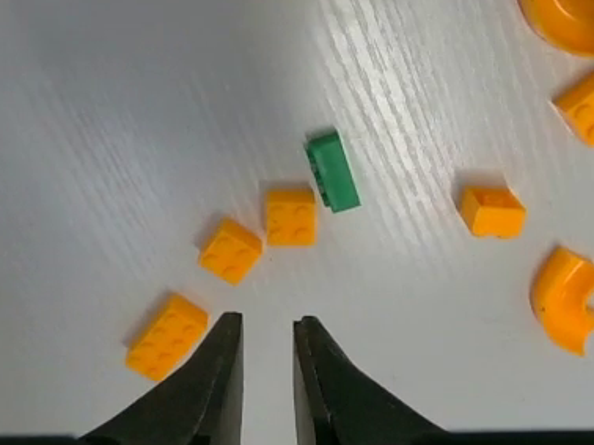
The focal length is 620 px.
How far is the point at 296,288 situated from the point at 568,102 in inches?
4.22

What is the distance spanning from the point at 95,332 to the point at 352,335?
9.6 centimetres

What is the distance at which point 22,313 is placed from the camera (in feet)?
0.729

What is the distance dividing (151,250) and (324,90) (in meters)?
0.080

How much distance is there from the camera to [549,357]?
0.241m

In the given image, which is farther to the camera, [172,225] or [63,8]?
[172,225]

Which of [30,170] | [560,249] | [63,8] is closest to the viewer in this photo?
[63,8]

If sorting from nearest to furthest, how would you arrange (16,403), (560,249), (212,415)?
(212,415) < (560,249) < (16,403)

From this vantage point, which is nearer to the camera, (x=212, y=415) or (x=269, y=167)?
(x=212, y=415)

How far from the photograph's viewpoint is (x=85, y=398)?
0.241 m

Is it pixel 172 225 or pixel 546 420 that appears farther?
pixel 546 420

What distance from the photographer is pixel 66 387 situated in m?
0.238

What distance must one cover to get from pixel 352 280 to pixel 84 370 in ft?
0.358

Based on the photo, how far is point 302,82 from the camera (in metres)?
0.190

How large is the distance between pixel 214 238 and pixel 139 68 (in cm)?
5.9

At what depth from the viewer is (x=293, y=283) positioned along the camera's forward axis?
0.725ft

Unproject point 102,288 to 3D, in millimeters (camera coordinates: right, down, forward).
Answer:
(-70, 24, 219)

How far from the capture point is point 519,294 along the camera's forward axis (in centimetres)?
22.7

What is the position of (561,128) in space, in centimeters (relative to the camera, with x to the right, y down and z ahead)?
(8.4, -3.0, 20.0)

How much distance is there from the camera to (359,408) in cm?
8.8

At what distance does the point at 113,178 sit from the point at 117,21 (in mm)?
50

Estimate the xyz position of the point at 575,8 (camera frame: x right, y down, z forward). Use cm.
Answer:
(7.8, -6.0, 17.7)

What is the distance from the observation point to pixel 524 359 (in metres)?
0.241
